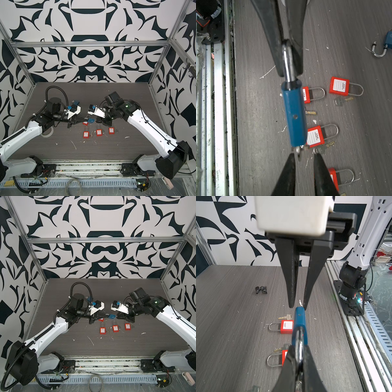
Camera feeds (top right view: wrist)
Fingertips to the blue padlock at (294, 115): how far, in cm? Roughly is fine.
Approx. 4 centimeters.
